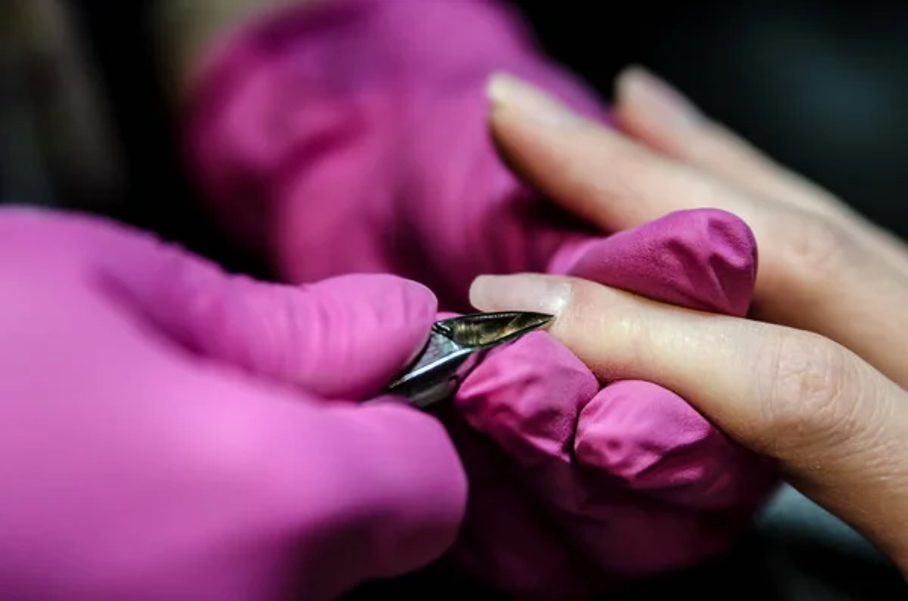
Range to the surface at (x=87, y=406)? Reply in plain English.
Judging by eye, the surface at (x=87, y=406) is 16.5 cm from the camera.
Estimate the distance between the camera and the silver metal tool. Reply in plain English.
The silver metal tool appears at a camera distance of 19.6 cm.
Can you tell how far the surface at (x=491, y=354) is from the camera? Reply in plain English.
The camera is separated from the surface at (x=491, y=354) by 19.7 cm.
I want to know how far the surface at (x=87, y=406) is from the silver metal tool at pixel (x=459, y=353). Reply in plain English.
The Euclidean distance from the surface at (x=87, y=406) to the silver metal tool at pixel (x=459, y=353) measures 5.1 cm.
